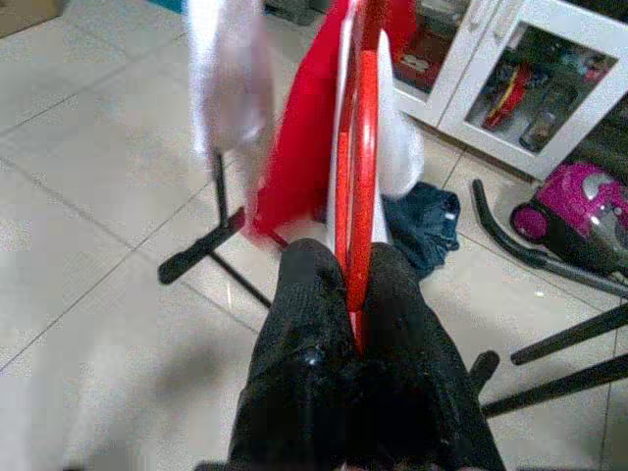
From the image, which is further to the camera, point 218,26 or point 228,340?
point 228,340

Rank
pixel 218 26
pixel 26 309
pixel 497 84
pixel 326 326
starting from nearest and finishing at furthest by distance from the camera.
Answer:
1. pixel 326 326
2. pixel 218 26
3. pixel 26 309
4. pixel 497 84

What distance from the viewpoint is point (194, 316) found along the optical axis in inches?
34.22

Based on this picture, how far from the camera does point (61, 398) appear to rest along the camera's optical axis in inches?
29.41

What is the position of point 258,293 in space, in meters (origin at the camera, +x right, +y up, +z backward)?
(-0.126, -0.144, -0.911)

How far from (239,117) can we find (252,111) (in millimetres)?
17

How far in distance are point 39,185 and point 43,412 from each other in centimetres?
56.4

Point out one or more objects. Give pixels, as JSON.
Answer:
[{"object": "red hanger", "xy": [355, 176]}]

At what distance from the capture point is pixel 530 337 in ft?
3.138

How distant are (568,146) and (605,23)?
0.323 meters

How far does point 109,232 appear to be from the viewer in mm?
963

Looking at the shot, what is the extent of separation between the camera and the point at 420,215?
3.503 ft

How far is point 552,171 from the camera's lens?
115.9 cm

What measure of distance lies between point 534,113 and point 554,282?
0.520 m

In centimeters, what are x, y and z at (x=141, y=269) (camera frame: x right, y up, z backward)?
(-39.8, -8.9, -91.9)

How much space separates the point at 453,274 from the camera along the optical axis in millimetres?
1030

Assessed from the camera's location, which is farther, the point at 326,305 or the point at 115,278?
the point at 115,278

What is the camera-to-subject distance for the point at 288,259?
81 millimetres
